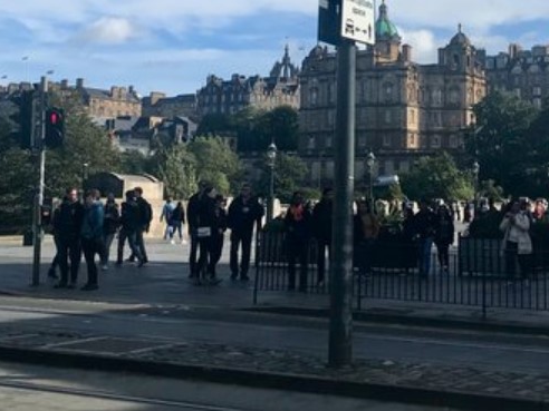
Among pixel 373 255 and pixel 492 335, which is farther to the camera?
pixel 373 255

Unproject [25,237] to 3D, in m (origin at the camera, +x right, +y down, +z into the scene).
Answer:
(-9.32, 1.22, 33.96)

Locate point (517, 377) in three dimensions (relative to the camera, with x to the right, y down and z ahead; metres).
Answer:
(2.32, 1.65, 8.30)

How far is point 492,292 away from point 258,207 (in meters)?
5.14

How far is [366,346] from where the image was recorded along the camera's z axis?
10.6 meters

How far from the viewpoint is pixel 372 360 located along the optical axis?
9.20m

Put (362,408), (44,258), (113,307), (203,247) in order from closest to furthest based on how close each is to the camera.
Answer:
(362,408), (113,307), (203,247), (44,258)

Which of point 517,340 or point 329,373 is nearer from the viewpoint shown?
point 329,373

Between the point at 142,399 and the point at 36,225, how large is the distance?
35.3ft

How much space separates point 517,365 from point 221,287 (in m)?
9.17

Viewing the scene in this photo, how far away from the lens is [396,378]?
8.11m

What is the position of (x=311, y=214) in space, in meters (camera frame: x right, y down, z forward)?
(0.75, 0.18, 17.57)

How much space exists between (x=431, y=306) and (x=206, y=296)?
13.5ft

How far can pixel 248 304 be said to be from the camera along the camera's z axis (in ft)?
49.2

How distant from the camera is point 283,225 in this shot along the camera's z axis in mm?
19716

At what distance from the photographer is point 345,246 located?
8.40m

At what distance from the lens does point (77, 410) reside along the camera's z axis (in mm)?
7355

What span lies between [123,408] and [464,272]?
14.1m

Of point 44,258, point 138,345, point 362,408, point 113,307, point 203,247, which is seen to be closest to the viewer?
point 362,408

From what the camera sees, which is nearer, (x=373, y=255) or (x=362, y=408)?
(x=362, y=408)

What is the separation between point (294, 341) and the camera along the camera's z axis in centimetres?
1101

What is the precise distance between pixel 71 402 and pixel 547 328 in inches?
288

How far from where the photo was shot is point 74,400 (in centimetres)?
778
